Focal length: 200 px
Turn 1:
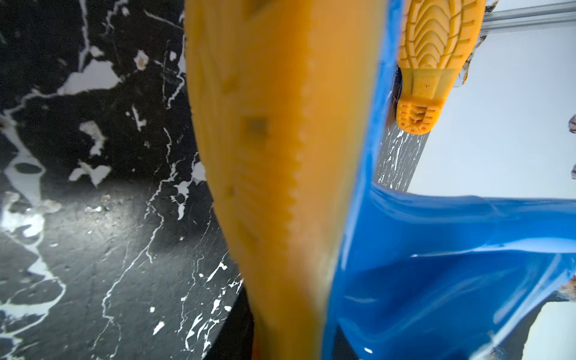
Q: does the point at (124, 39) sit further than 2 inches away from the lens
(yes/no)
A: Yes
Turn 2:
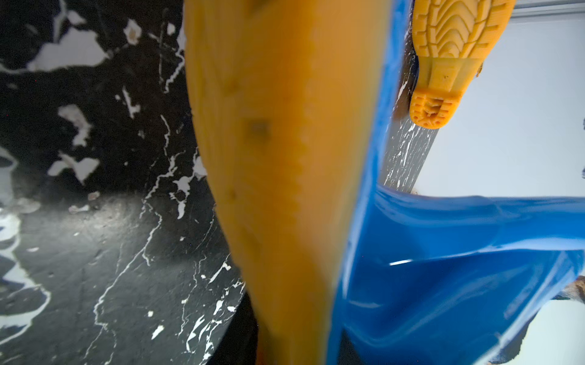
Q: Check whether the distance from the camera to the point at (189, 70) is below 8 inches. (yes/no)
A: Yes
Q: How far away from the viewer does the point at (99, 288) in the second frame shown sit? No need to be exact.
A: 4 inches
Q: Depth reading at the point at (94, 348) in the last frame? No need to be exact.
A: 5 inches
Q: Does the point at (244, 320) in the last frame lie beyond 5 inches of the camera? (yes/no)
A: No
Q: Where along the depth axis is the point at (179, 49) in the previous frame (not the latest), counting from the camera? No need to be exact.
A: 4 inches
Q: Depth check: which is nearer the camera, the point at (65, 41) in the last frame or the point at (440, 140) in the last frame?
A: The point at (65, 41) in the last frame
